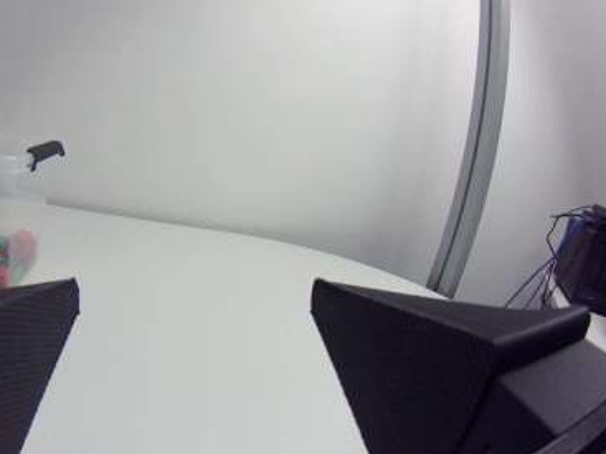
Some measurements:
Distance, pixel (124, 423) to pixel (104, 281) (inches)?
That's roughly 10.1 in.
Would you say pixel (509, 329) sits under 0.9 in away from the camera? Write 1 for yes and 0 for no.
0
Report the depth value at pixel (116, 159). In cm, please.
70.0 cm.
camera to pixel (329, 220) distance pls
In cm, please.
It's about 88.5 cm away.
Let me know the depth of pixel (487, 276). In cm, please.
108.6 cm.
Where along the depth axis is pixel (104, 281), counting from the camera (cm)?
Pixel (104, 281) sits about 45.4 cm away.
